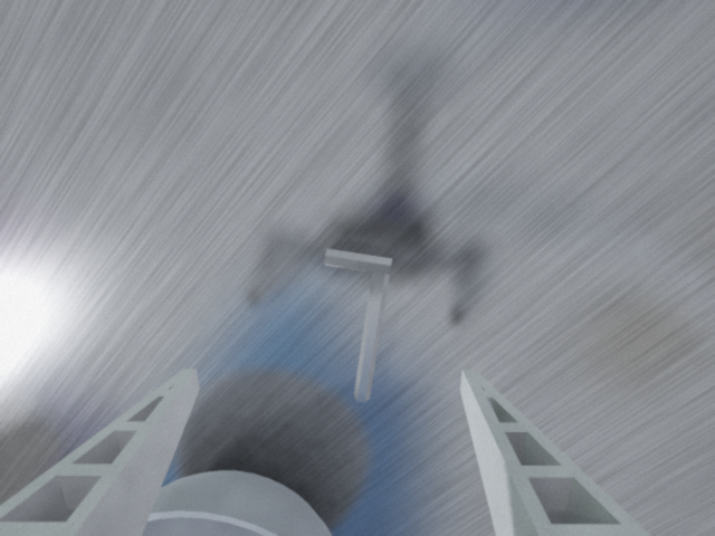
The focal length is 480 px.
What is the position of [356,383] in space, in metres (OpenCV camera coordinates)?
(0.000, 0.046, 0.188)

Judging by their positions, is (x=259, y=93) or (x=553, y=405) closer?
(x=259, y=93)

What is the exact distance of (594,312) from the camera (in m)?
0.170

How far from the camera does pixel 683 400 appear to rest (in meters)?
0.179

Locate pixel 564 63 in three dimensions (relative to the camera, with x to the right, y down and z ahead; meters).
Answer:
(0.062, -0.061, 0.142)

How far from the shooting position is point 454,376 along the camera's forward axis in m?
0.186

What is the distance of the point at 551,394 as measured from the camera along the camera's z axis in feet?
0.605

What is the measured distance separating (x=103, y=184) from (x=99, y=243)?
0.024 meters

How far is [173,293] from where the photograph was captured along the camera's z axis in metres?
0.186

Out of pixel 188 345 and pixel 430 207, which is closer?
pixel 430 207

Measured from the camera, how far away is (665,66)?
0.459 feet

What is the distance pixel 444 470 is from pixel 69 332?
16.8 cm

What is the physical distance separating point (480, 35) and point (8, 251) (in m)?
0.190

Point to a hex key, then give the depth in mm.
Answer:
(372,314), 174 mm

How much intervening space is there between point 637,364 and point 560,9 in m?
0.125

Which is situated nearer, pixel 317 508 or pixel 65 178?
pixel 65 178

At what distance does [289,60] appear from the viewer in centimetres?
15.0

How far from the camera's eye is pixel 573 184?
155 mm
